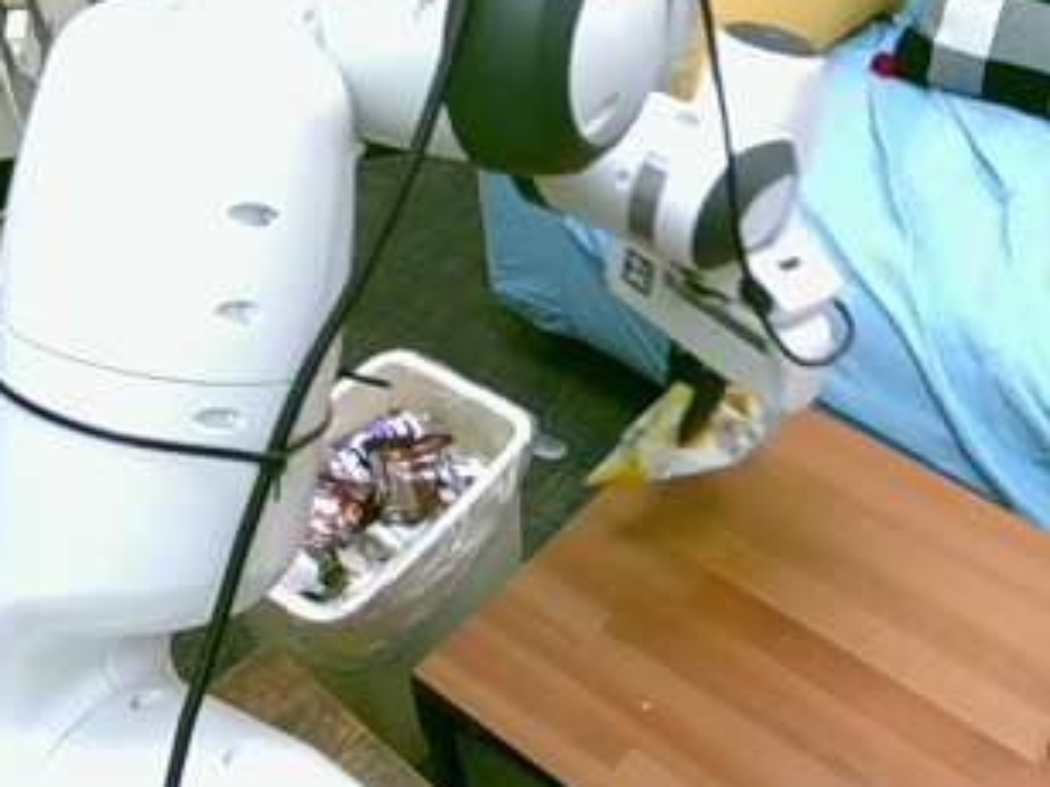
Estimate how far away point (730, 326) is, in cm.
98.5
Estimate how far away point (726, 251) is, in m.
0.84
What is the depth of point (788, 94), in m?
0.85
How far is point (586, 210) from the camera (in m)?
0.86
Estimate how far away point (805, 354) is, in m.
0.94
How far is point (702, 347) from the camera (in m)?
1.01
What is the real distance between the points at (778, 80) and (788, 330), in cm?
17.4
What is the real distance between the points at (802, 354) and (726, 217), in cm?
15.8
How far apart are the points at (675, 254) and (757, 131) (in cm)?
9.1
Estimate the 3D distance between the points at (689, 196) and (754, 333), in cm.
17.8
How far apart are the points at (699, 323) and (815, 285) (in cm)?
10.7
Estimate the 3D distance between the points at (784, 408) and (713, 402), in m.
0.10
